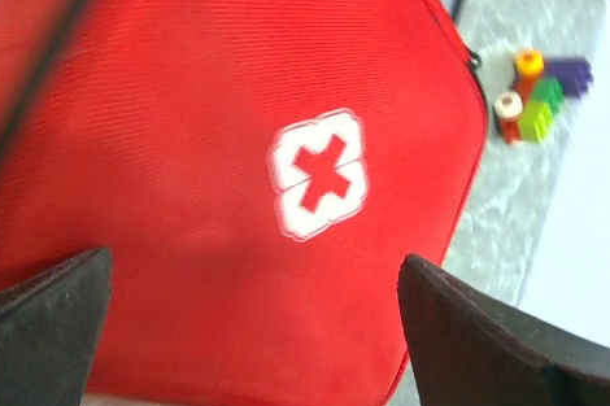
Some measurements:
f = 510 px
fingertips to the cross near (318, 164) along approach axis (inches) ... 2.7
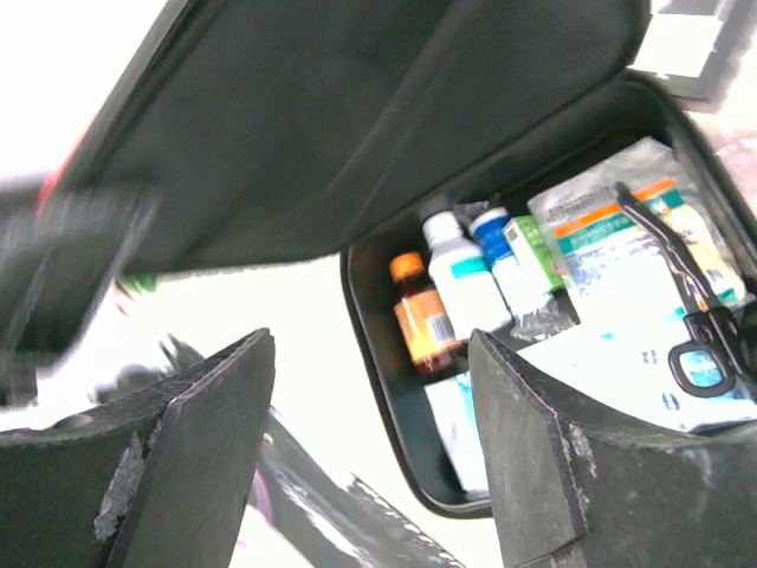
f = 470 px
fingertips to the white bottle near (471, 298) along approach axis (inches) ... 5.4
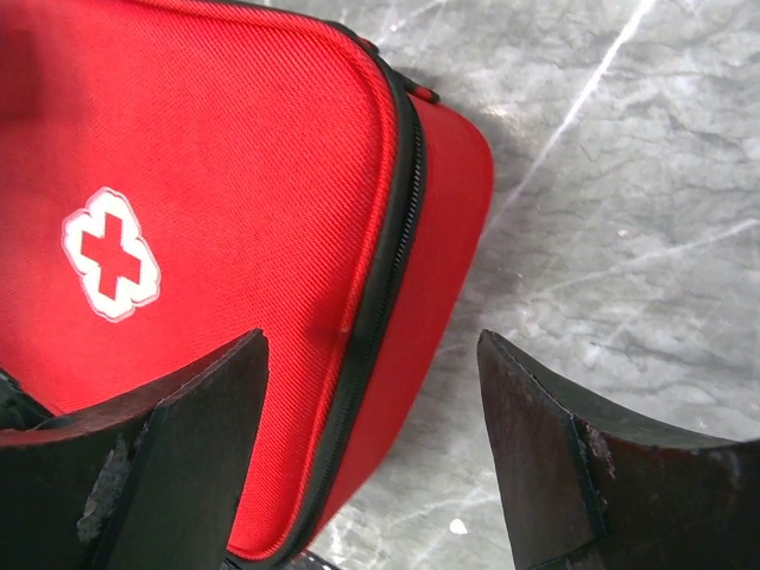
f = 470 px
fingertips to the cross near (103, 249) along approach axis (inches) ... 2.4
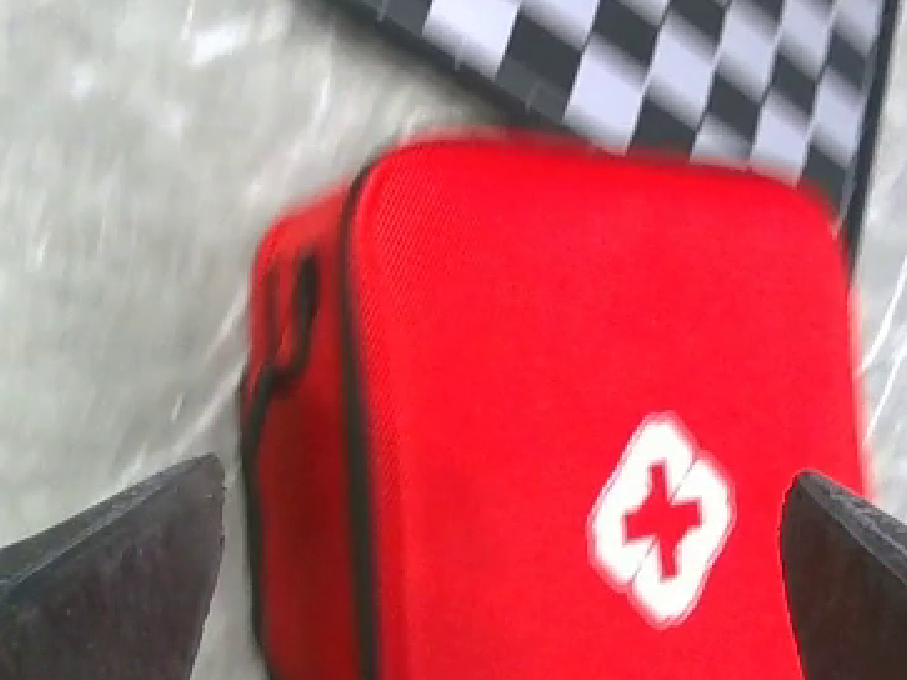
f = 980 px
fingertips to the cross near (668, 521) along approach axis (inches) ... 3.6
